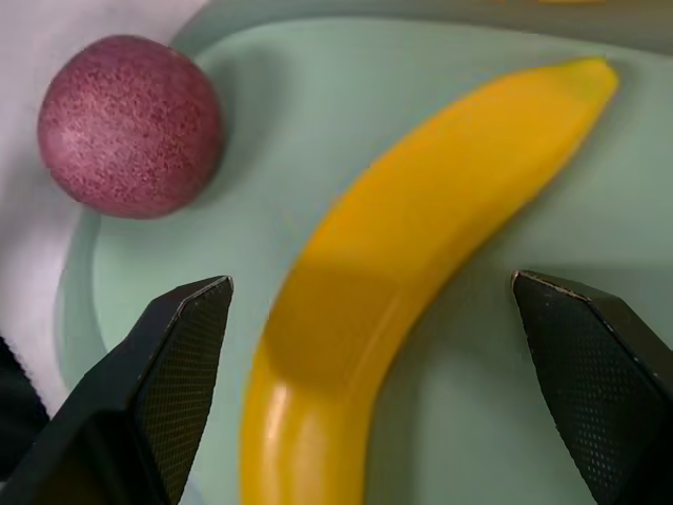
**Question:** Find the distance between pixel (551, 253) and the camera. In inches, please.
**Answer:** 3.9

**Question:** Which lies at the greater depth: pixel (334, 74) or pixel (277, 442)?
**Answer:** pixel (334, 74)

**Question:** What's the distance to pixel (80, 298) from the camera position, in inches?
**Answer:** 7.8

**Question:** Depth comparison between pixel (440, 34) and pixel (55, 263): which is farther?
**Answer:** pixel (55, 263)

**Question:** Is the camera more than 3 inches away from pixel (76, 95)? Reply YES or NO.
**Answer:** YES

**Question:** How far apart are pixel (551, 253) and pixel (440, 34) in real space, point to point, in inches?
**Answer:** 3.0

